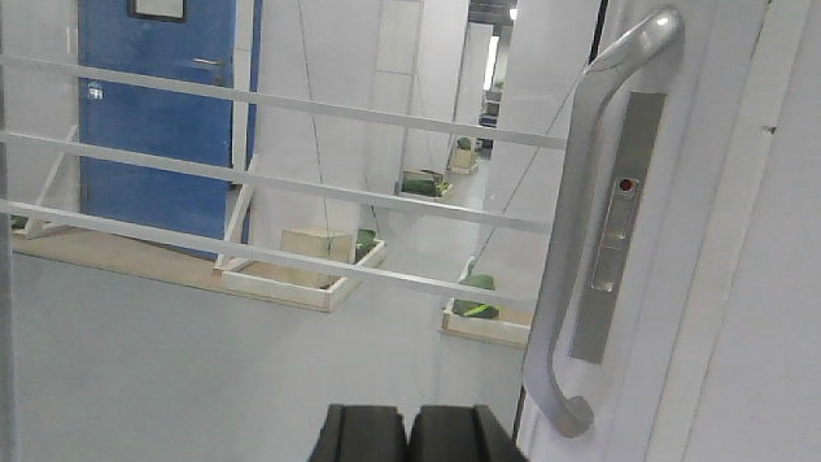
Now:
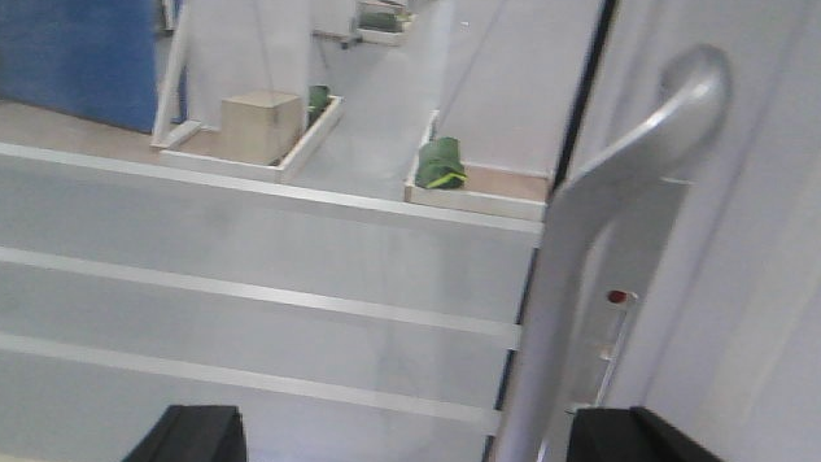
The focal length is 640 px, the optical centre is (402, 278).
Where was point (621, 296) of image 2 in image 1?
[629, 184]
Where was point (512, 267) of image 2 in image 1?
[552, 166]
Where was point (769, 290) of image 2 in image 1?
[729, 178]
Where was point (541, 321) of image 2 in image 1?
[572, 171]
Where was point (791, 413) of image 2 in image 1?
[760, 283]
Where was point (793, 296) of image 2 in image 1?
[746, 183]
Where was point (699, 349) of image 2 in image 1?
[685, 226]
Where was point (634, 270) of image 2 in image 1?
[635, 161]
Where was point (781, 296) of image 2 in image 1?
[738, 183]
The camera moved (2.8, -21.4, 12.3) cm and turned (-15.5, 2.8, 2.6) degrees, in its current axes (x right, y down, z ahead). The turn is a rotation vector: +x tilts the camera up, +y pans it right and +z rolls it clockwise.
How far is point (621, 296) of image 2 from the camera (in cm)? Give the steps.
Match in image 1: (629, 184)
Lens distortion: small
With the camera's turn undone = (629, 184) rotated by (15.5, -2.8, -2.6) degrees = (603, -12)
Parallax in y = -12 - 296 = -308 px
Pixels from centre = -12 - 278 = -290 px
Depth = (focal length · move down - pixels from centre · move ahead) / parallax = (640 · (-21.4) - (-290) · 12.3) / (-308) = (-13696 - (-3567)) / (-308) = -10129 / (-308) = 32.9 cm
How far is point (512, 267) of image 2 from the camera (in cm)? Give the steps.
Match in image 1: (552, 166)
Lens distortion: small
With the camera's turn undone = (552, 166) rotated by (15.5, -2.8, -2.6) degrees = (522, -31)
Parallax in y = -31 - 267 = -298 px
Pixels from centre = -31 - 278 = -309 px
Depth = (focal length · move down - pixels from centre · move ahead) / parallax = (640 · (-21.4) - (-309) · 12.3) / (-298) = (-13696 - (-3800.7)) / (-298) = -9895.3 / (-298) = 33.2 cm
